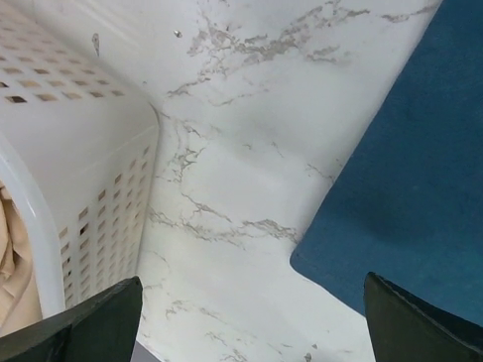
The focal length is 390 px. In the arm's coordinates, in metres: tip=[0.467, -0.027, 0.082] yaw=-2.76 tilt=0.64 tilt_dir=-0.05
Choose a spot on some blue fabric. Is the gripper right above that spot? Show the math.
Blue fabric: pixel (446, 202)
Going straight down, the gripper lands at: (325, 207)
Error right in the image ≈ 0.052 m
Error up in the image ≈ 0.019 m
Image right, in the arm's axes = (cos(yaw), sin(yaw)) = (cos(-2.76), sin(-2.76)) = (-0.928, -0.372)
Image up, in the arm's axes = (-sin(yaw), cos(yaw)) = (0.372, -0.928)
Move = error right * image right + error up * image up = 0.052 * (-0.928, -0.372) + 0.019 * (0.372, -0.928) = (-0.041, -0.037) m
Goal = tip + move = (0.467, -0.027) + (-0.041, -0.037) = (0.426, -0.064) m
Length of the move = sqrt((-0.041)^2 + (-0.037)^2) = 0.055 m
Lined up (within 0.02 m)? 0.055 >= 0.02, so no
